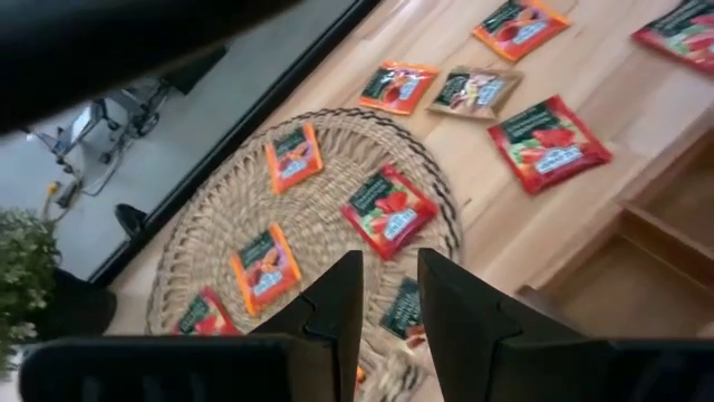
When swapping the red-orange sachet at x=399, y=82 and the red sachet at x=549, y=146, which object travels toward the left of the frame: the red sachet at x=549, y=146 or the red-orange sachet at x=399, y=82? Answer in JSON.
Answer:
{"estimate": "the red sachet"}
Reading this image like a line of Arabic text, which would you reach first, the red sachet at x=549, y=146 or the orange sachet at x=293, y=156? Answer in JSON.
Answer:
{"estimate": "the red sachet"}
